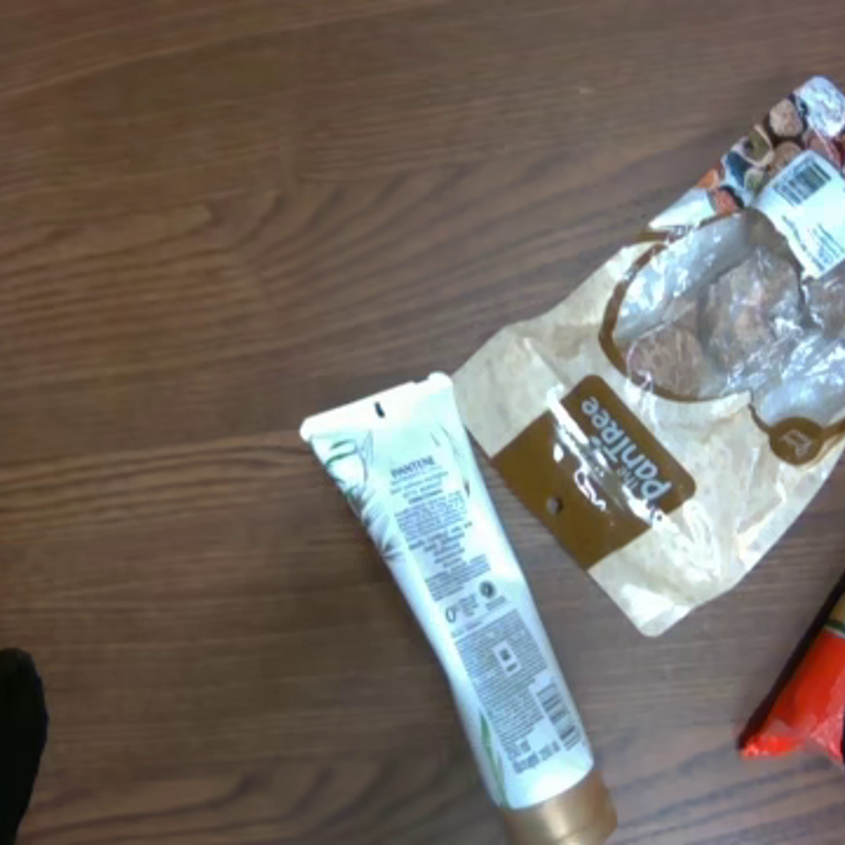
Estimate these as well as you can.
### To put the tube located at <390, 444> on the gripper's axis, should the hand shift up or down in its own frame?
down

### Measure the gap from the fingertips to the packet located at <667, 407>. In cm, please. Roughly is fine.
26 centimeters

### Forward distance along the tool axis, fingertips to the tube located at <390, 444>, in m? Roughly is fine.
0.24 meters

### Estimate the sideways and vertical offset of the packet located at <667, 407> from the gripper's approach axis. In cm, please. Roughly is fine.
10 centimeters to the right, 7 centimeters down

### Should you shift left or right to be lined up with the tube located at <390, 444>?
left

